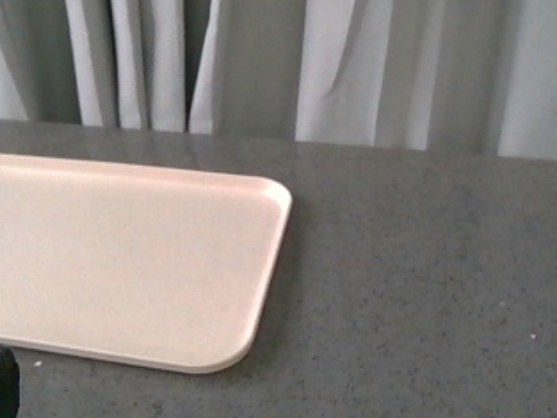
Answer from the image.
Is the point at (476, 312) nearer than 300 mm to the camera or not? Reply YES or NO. NO
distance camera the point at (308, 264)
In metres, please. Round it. 0.52 m
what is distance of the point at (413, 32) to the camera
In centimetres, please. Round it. 61 cm
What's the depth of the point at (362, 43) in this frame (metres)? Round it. 0.61 m
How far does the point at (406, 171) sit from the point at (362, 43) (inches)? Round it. 5 in
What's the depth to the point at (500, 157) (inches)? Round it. 26 in
